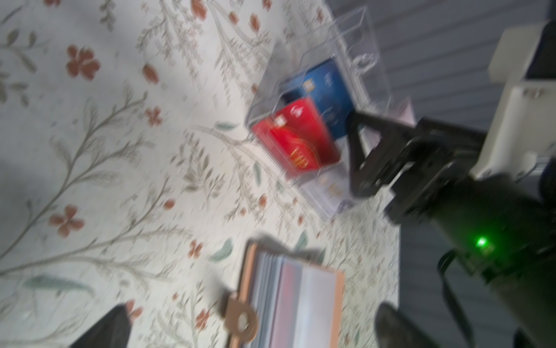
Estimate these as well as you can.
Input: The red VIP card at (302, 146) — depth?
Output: 24.2 cm.
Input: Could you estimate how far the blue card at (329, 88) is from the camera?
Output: 22.9 cm.
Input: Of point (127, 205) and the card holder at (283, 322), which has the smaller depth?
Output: Point (127, 205).
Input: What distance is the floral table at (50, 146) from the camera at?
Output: 11.1 cm.
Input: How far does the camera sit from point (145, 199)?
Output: 15.0 cm.
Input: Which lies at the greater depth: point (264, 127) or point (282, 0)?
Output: Point (282, 0).
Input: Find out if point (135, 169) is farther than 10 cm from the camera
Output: Yes.
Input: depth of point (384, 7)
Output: 45.9 cm.
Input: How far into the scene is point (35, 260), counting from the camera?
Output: 10.4 cm.
